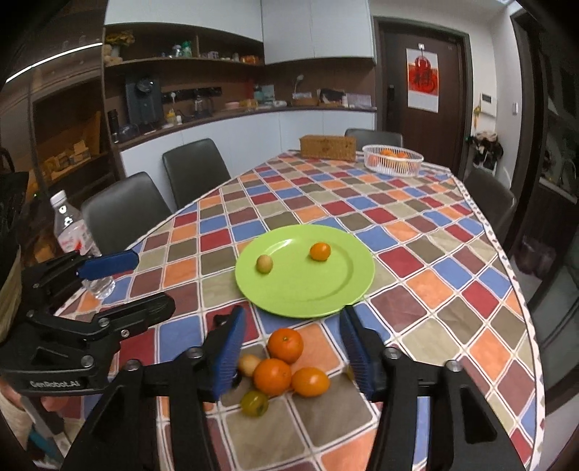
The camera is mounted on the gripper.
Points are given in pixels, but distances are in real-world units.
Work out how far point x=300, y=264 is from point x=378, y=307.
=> 14.3 centimetres.
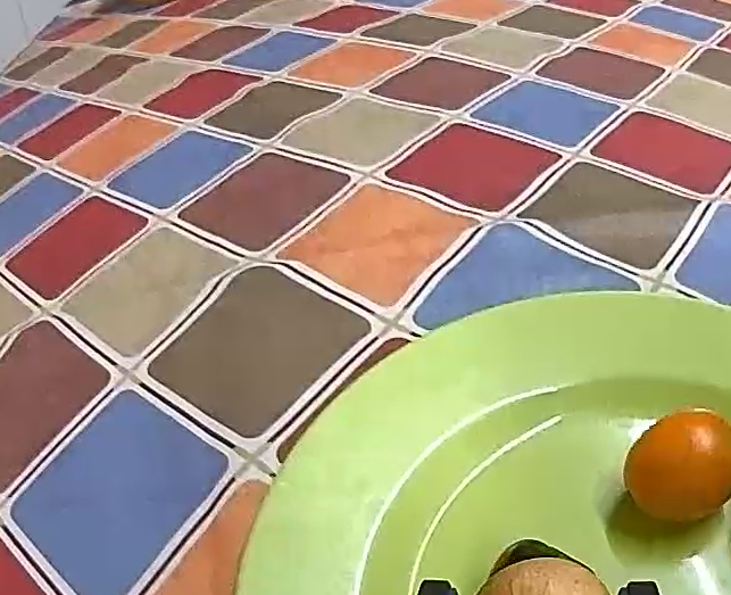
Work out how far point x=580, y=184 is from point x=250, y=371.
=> 17.6 centimetres.
